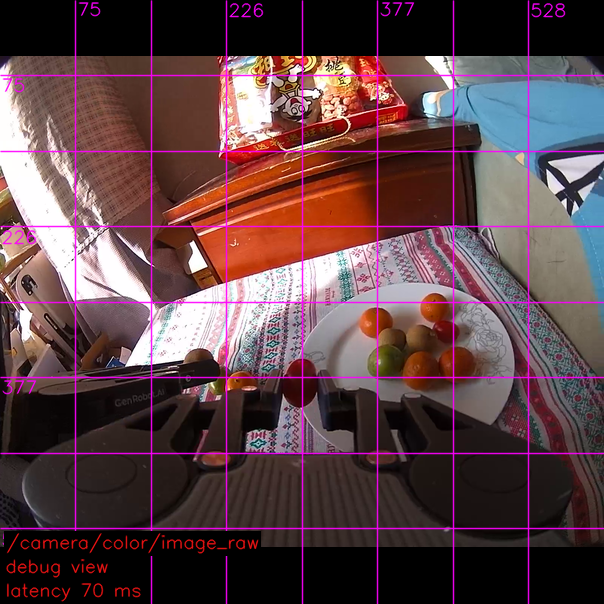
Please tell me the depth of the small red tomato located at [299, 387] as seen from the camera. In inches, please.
5.1
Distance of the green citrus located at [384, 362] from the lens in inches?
8.7
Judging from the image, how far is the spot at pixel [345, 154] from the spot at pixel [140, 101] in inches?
28.9
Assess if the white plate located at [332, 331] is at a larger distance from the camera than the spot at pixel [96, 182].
no
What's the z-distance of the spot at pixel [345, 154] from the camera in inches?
12.5
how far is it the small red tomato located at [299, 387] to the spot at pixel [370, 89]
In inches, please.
21.1
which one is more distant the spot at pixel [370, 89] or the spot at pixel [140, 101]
spot at pixel [140, 101]
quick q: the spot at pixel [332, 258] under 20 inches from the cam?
yes
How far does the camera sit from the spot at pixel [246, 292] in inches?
17.2
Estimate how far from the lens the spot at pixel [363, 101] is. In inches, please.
16.6
